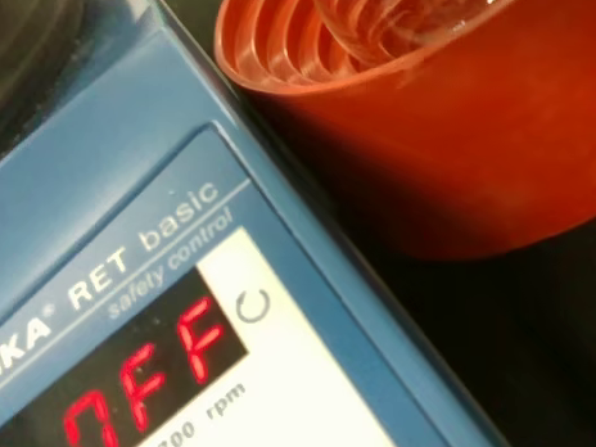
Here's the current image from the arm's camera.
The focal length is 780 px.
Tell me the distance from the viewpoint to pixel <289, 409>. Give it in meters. Roughly 0.095 m.
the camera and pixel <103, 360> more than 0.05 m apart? yes
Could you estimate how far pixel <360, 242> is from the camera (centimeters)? Depth: 16.9 cm.
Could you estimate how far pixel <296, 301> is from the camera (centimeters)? The depth is 10.0 cm.
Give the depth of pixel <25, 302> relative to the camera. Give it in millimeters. 121 mm or so.
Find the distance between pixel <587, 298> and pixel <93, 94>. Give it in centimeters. Best guess: 9.1 cm.
